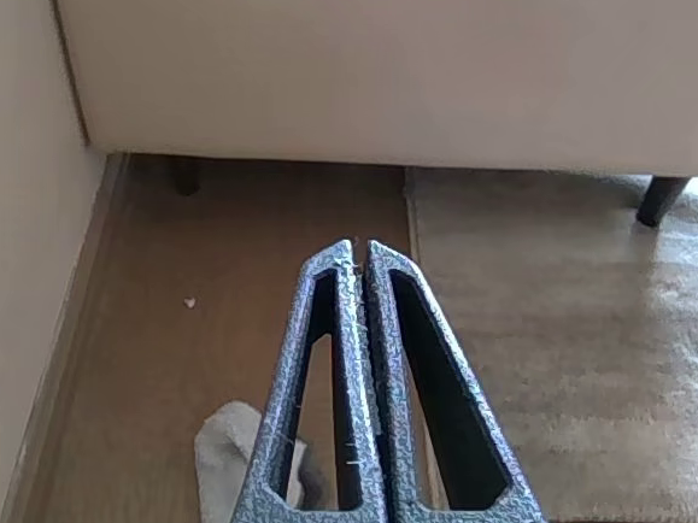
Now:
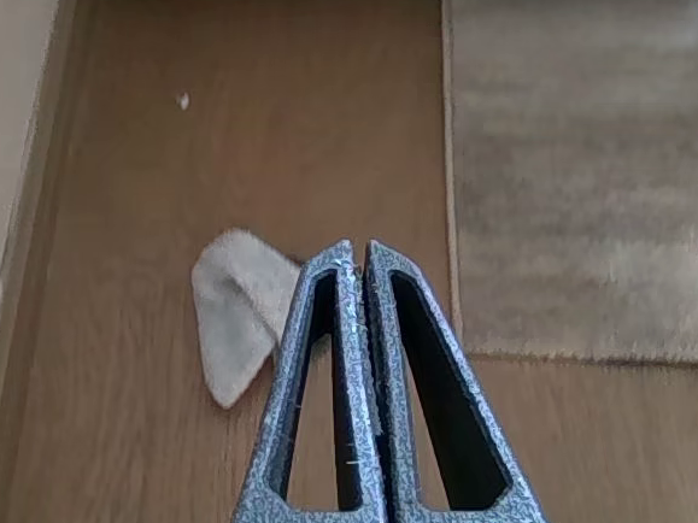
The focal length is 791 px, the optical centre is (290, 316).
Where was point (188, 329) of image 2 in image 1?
[189, 494]
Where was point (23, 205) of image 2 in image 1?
[49, 379]
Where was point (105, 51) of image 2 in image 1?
[124, 262]
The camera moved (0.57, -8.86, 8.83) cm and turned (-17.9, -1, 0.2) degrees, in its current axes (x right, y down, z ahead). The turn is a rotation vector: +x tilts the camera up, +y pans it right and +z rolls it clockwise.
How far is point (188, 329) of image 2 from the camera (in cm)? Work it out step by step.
In image 1: (189, 494)
Lens distortion: small
Without the rotation = (189, 494) rotated by (17.9, 1, -0.2) degrees = (205, 244)
Shift in y = 244 - 329 = -85 px
Pixels from centre = 244 - 316 = -72 px
Depth = (focal length * move down - pixels from centre * move ahead) / shift = (791 * (-8.86) - (-72) * 8.83) / (-85) = (-7008.26 - (-635.76)) / (-85) = -6372.5 / (-85) = 75.0 cm
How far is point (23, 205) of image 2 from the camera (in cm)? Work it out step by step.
In image 1: (49, 379)
Lens distortion: small
Without the rotation = (49, 379) rotated by (17.9, 1, -0.2) degrees = (58, 130)
Shift in y = 130 - 205 = -75 px
Pixels from centre = 130 - 316 = -186 px
Depth = (focal length * move down - pixels from centre * move ahead) / shift = (791 * (-8.86) - (-186) * 8.83) / (-75) = (-7008.26 - (-1642.38)) / (-75) = -5365.88 / (-75) = 71.5 cm
